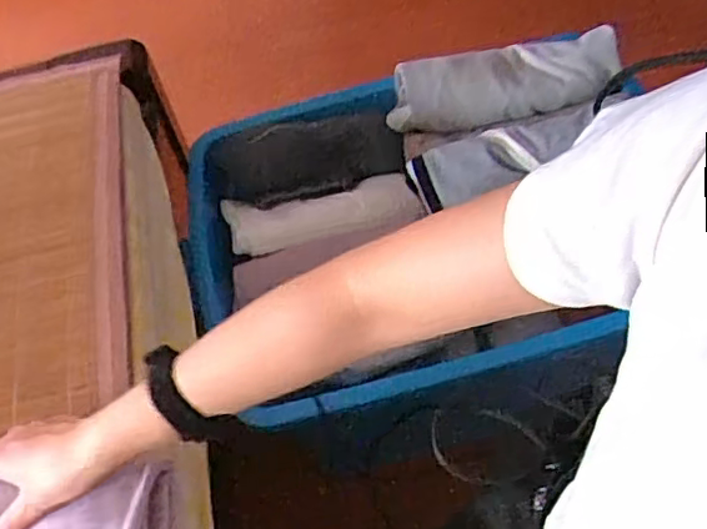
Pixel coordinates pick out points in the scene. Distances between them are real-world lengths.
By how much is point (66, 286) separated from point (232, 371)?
0.287 metres

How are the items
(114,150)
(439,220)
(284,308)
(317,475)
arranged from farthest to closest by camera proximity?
1. (114,150)
2. (317,475)
3. (284,308)
4. (439,220)

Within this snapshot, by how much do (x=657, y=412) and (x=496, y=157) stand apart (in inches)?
19.68

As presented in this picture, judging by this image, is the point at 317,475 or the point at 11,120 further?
the point at 11,120

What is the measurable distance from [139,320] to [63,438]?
193 millimetres

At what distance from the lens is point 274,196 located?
906 millimetres

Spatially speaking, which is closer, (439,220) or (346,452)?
(439,220)

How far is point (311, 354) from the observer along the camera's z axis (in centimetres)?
46.7

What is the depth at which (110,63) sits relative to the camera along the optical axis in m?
0.848

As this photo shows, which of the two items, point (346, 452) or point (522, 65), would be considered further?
point (522, 65)

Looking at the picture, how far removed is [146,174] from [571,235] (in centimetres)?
57.8

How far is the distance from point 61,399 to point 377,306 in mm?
334

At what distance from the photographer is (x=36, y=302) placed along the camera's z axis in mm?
675

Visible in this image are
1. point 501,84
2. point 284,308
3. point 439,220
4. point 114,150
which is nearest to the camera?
point 439,220

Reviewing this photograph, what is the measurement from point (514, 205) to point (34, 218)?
1.788ft

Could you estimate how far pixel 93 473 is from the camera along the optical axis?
505 millimetres

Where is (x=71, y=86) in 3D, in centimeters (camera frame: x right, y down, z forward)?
(-31.8, -20.1, 82.2)

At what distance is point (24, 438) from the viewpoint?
20.84 inches

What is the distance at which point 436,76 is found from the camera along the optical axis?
89.0 cm

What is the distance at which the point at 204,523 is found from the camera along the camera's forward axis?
0.632 meters

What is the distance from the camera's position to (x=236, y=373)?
1.555ft

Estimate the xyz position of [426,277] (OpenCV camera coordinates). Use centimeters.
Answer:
(4.3, 0.8, 42.6)

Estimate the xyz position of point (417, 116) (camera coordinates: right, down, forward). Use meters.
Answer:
(0.081, -0.186, 0.918)
